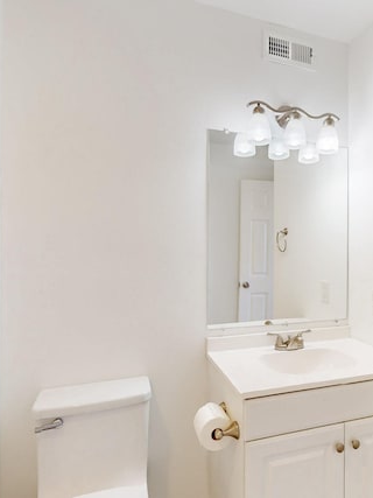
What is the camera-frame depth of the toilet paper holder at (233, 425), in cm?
96.6
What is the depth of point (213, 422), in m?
0.968
